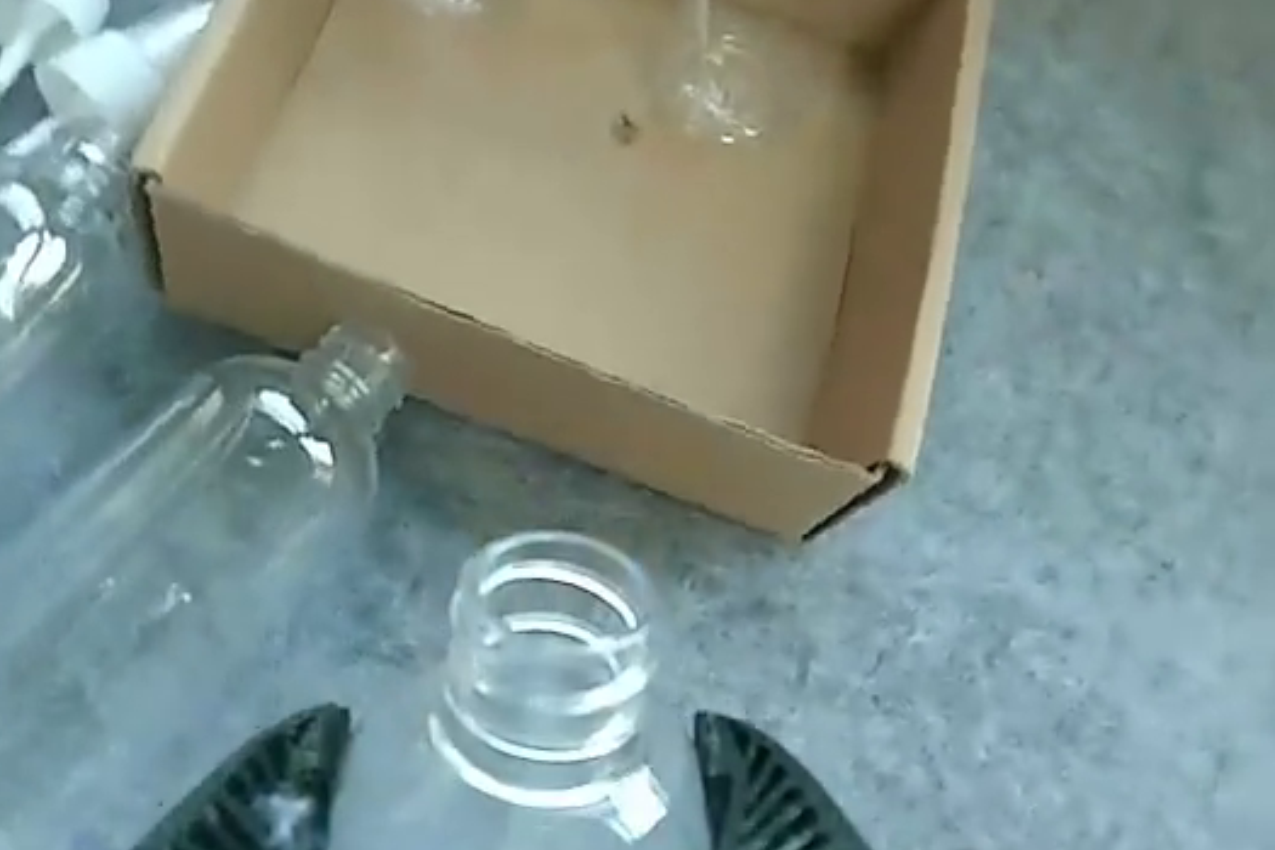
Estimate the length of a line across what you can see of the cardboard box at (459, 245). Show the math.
True span ≈ 16.1 cm
Edge pixels: (151, 245), (955, 245)
Span in the image = 955 - 151 = 804 px
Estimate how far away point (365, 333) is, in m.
0.210
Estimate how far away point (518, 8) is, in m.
0.277
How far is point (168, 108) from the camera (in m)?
0.196
